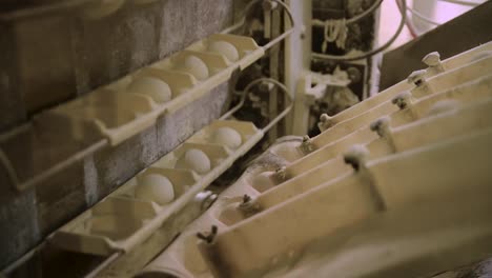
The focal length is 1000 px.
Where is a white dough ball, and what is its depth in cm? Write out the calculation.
Position in the image: (151, 88)
Edge pixels: (130, 83), (171, 94)
Size in the image = √((171 − 130)² + (94 − 83)²) = 42 px
True size ≈ 10.0 cm
Distance from the camera = focal length × true size / size in the image = 1000 × 10.0 / 42 = 238.1 cm
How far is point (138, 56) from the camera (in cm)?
254.8
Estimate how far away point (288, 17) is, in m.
3.073
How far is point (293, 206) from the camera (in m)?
2.027
